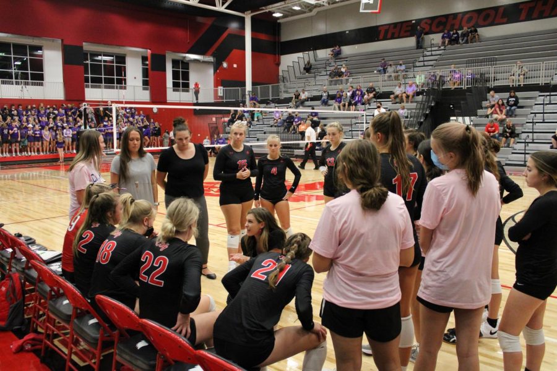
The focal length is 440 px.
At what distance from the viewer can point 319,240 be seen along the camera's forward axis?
212cm

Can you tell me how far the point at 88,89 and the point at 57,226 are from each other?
67.8ft

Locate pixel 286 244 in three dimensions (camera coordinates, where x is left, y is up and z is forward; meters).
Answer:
(-0.05, -0.38, 2.86)

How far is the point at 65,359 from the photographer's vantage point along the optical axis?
343cm

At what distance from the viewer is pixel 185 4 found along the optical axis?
2580cm

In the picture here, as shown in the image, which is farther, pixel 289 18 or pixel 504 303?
pixel 289 18

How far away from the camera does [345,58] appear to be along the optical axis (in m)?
30.2

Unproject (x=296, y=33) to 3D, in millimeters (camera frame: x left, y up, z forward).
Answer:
(-1329, 11447, 33250)

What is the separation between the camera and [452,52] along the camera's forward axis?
80.4 feet

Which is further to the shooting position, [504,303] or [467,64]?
[467,64]

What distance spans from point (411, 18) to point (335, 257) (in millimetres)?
29200

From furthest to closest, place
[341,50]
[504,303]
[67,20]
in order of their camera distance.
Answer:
[341,50] > [67,20] > [504,303]

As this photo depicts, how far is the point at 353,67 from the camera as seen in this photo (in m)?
28.7

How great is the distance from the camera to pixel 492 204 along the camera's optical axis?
2.30 metres

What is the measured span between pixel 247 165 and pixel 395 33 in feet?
86.9

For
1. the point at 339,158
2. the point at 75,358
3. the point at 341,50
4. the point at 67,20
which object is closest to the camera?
the point at 339,158

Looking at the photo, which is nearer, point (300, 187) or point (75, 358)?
point (75, 358)

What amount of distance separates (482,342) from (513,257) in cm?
295

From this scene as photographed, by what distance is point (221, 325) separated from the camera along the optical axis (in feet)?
8.11

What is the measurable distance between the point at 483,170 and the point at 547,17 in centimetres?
2589

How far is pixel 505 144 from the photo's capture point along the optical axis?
55.3 ft

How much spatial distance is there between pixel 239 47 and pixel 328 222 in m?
31.3

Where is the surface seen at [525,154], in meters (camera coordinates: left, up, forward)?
(-8.85, 1.10, 15.80)
